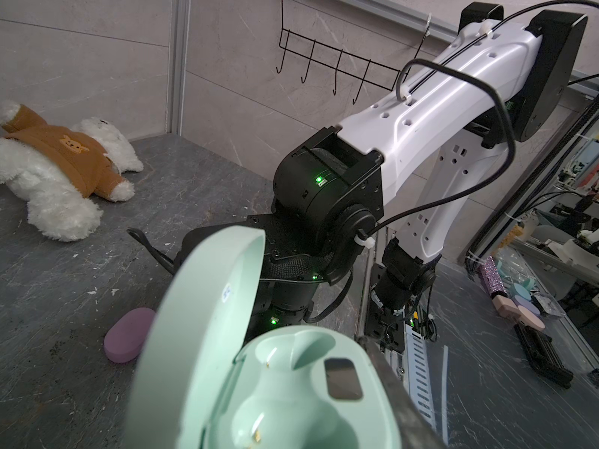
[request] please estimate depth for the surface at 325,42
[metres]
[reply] The surface at 325,42 sits about 0.622 m away.
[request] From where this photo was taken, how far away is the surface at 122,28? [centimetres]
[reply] The surface at 122,28 sits about 58.9 cm away.
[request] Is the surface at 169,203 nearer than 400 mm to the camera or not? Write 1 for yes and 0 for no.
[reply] 0
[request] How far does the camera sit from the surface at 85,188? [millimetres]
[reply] Somewhere near 441 mm.
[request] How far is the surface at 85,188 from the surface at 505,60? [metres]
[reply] The distance is about 0.597 m.
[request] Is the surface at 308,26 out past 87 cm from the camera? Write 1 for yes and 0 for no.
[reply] 0
